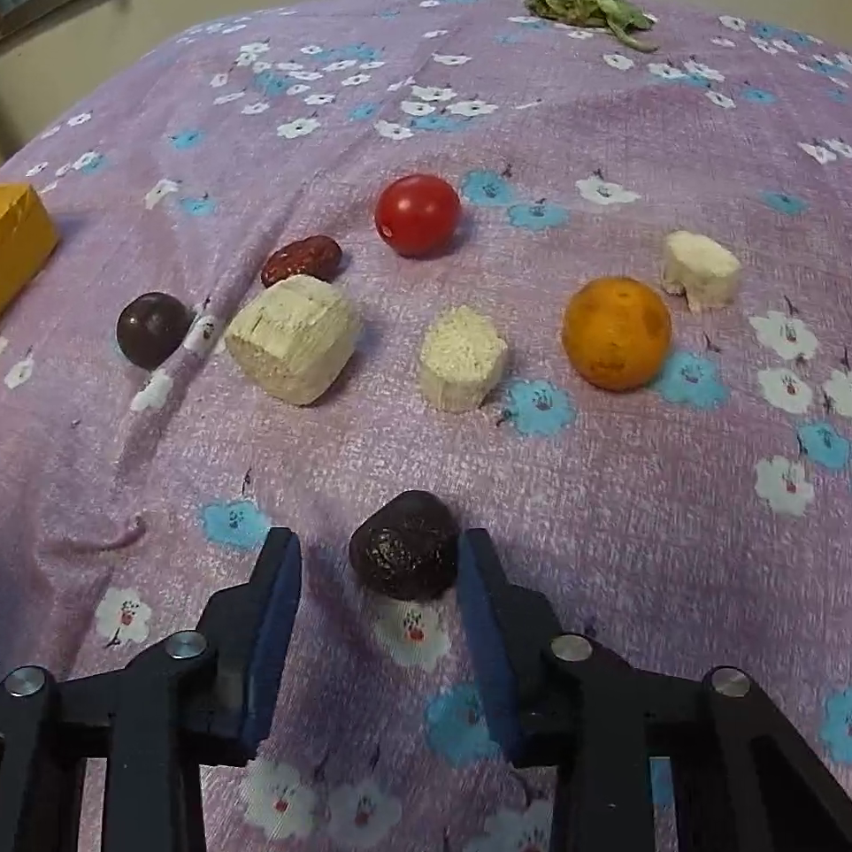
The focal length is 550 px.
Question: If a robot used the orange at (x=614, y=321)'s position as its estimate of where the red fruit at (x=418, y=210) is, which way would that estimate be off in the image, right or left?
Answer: Right

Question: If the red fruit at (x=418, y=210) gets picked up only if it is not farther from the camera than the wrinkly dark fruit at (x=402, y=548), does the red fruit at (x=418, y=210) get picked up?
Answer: No

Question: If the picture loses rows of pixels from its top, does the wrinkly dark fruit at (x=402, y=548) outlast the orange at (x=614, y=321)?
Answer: Yes

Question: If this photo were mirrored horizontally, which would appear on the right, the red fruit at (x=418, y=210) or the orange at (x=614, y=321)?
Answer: The red fruit

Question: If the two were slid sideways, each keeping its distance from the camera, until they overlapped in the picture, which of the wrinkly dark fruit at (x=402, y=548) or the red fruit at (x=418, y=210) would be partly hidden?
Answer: The red fruit

